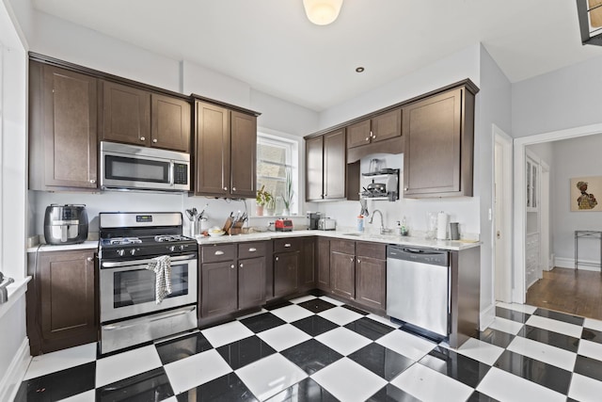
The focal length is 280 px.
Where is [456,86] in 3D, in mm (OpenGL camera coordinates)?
(1562, 1151, -2811)

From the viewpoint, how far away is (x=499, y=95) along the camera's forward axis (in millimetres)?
3441

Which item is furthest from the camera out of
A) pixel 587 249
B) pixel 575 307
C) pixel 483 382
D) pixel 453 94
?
pixel 587 249

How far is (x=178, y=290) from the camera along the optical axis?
273cm

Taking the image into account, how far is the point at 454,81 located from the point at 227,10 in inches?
99.1

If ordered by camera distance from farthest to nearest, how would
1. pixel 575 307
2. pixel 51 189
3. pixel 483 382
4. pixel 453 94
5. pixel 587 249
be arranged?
pixel 587 249
pixel 575 307
pixel 453 94
pixel 51 189
pixel 483 382

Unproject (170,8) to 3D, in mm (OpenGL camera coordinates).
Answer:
(-1162, 1711, -2498)

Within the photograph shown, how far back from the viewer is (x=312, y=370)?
6.97ft

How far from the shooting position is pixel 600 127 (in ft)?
10.2

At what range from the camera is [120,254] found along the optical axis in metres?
2.42

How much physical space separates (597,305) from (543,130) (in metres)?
2.29

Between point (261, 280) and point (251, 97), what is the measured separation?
2565mm

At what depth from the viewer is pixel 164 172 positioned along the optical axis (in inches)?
117

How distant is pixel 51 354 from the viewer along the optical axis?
7.50 ft

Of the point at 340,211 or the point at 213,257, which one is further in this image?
the point at 340,211

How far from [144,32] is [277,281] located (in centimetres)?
307

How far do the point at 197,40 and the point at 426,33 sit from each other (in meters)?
2.36

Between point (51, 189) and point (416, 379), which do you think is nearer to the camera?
point (416, 379)

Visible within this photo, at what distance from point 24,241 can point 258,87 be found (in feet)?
10.2

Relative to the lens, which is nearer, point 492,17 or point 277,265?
point 492,17

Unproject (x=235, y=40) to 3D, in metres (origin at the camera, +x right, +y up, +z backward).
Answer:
(-0.69, 1.69, -2.96)

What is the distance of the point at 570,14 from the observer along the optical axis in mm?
2514

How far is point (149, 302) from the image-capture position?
2.56m
